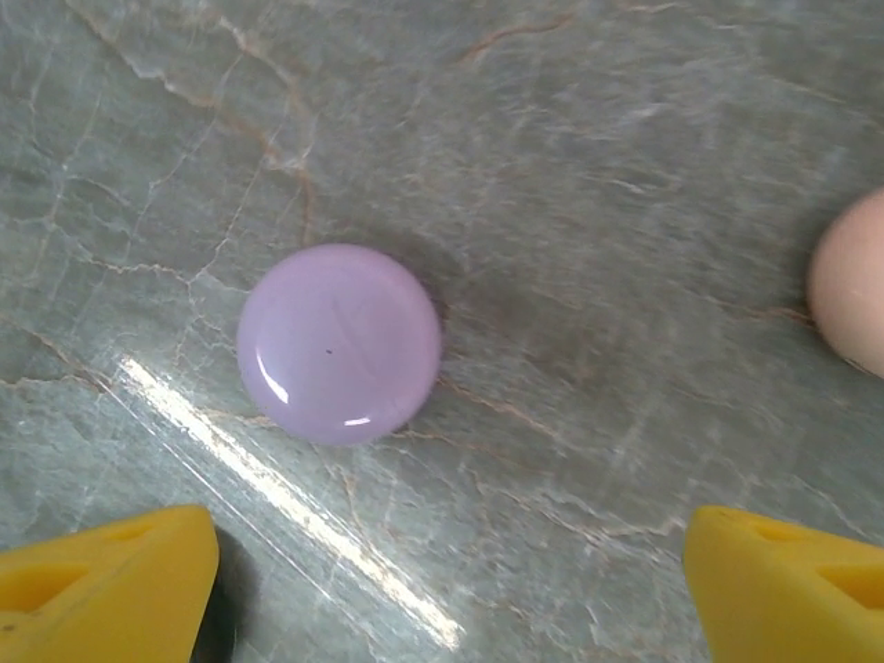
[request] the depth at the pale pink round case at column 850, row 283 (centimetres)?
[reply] approx. 12.4 cm
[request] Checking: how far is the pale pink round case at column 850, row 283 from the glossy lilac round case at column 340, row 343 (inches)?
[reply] approx. 4.7 in
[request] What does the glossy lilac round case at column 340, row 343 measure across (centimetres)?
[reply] approx. 4.8 cm
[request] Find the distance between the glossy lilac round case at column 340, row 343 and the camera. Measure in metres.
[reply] approx. 0.125 m
